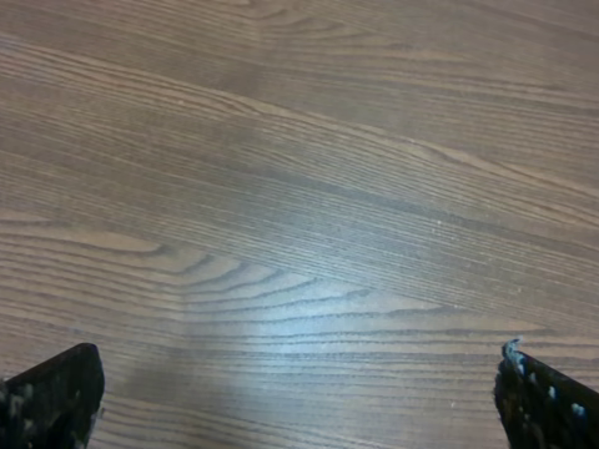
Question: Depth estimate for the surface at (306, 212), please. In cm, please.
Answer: about 37.3 cm

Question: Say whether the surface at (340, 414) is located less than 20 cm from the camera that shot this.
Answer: no

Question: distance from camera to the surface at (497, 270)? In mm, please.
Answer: about 385 mm

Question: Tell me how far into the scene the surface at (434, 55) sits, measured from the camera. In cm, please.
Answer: about 45.3 cm

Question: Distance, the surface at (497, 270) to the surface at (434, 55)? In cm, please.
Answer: about 24.7 cm

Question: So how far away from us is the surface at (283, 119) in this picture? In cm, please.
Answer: about 39.9 cm

